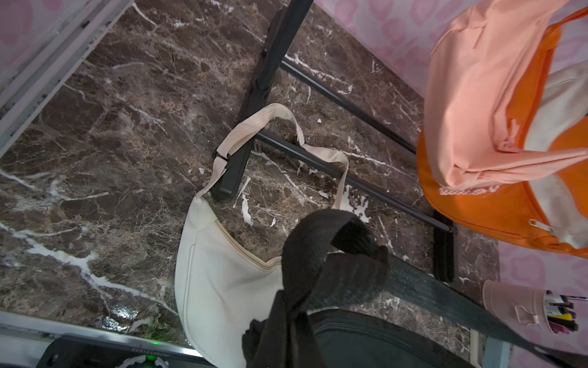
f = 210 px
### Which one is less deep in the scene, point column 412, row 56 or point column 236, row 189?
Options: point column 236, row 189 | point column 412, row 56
point column 236, row 189

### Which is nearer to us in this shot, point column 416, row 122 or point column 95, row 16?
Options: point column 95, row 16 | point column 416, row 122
point column 95, row 16

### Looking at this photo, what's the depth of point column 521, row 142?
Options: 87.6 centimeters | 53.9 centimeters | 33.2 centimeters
33.2 centimeters

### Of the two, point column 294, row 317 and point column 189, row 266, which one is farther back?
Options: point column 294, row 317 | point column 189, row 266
point column 189, row 266

